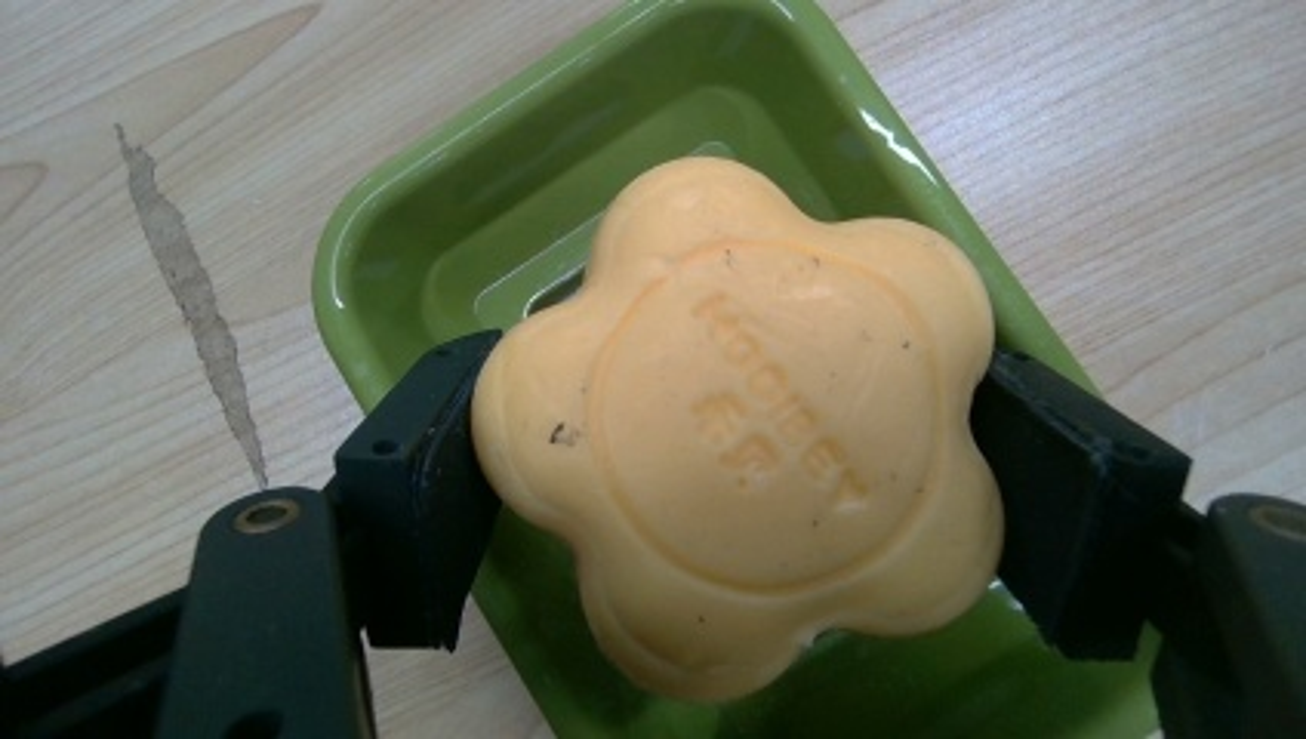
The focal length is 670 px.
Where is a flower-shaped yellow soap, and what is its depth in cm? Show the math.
Location: (722, 407)
Opposite edges: (506, 498), (989, 329)
Size in the image = √((989 − 506)² + (498 − 329)²) = 512 px
Actual size ≈ 5.7 cm
Depth = focal length × actual size ÷ size in the image = 670 × 5.7 ÷ 512 = 7.5 cm
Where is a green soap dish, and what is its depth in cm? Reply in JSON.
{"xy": [728, 78], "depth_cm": 11.7}
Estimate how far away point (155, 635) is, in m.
0.061
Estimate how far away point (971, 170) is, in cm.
13.0
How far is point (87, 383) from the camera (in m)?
0.147
